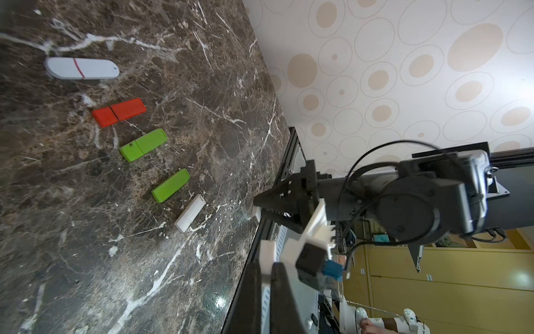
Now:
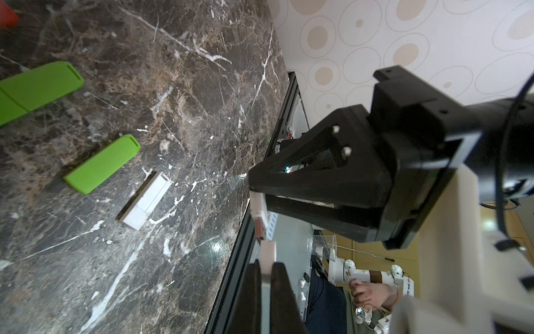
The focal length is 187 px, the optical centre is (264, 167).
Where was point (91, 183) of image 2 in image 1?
[163, 196]
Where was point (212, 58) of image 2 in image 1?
[233, 121]
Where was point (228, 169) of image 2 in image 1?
[242, 199]
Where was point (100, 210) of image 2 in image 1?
[165, 215]
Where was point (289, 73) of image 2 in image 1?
[290, 128]
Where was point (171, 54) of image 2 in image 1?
[209, 120]
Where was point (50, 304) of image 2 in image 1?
[135, 270]
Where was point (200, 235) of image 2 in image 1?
[220, 248]
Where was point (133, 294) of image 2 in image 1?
[176, 280]
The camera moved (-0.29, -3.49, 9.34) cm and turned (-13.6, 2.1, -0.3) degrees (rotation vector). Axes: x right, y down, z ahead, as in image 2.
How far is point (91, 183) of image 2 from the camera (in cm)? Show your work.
In image 1: (163, 196)
Lens distortion: small
Corrected for the turn = (163, 196) rotated by (13.6, -2.1, 0.3) degrees = (155, 151)
Parallax in x = 155 - 91 = 64 px
Pixels from centre = 155 - 264 = -109 px
Depth = (focal length × move right - pixels from centre × move ahead) / parallax = (187 × (-0.29) - (-109) × 9.34) / 64 = (-54.23 - (-1018.06)) / 64 = 963.83 / 64 = 15.1 cm
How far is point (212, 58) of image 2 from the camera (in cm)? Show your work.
In image 1: (233, 121)
Lens distortion: small, but non-square pixels can throw off triangulation
Estimated depth ≈ 28.6 cm
